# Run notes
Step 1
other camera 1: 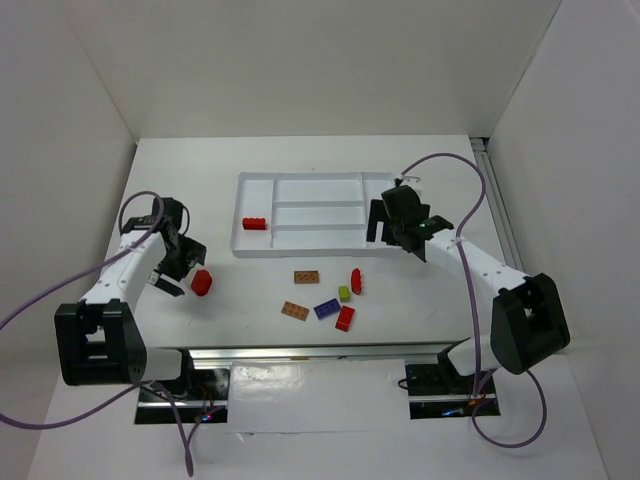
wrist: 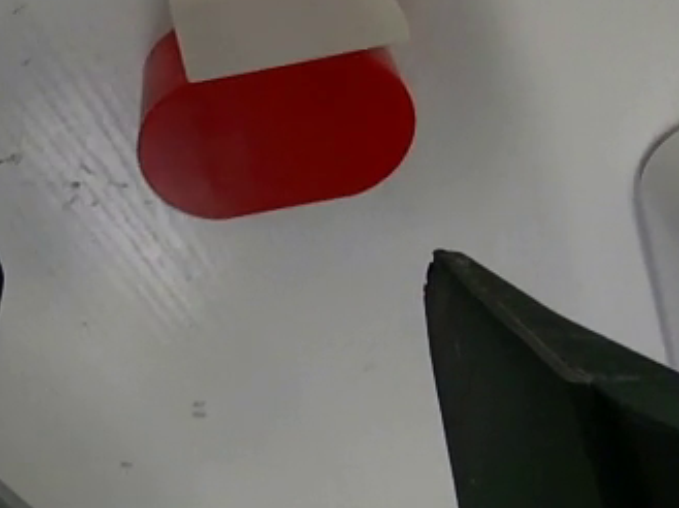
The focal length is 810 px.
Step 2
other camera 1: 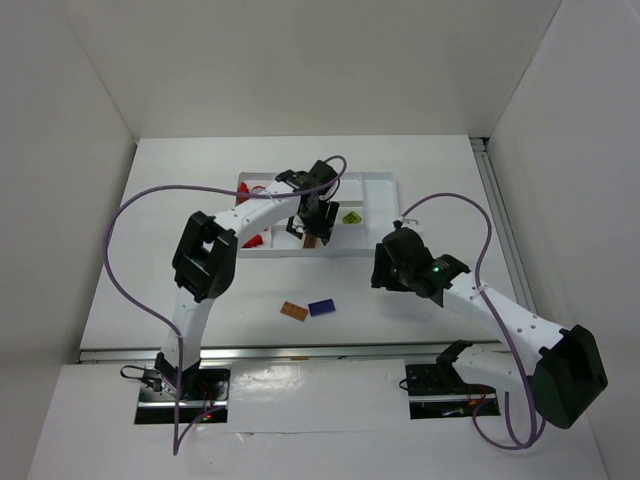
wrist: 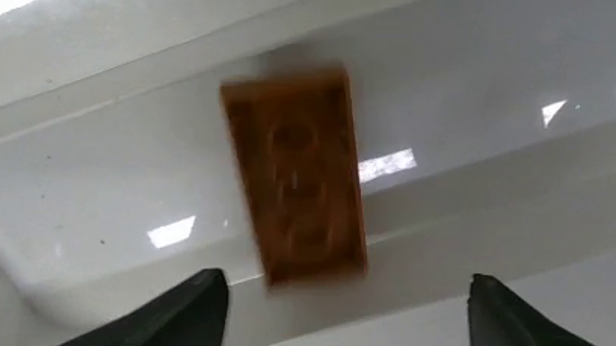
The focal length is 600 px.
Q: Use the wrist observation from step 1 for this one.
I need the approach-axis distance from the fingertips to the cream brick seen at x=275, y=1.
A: 4.7 centimetres
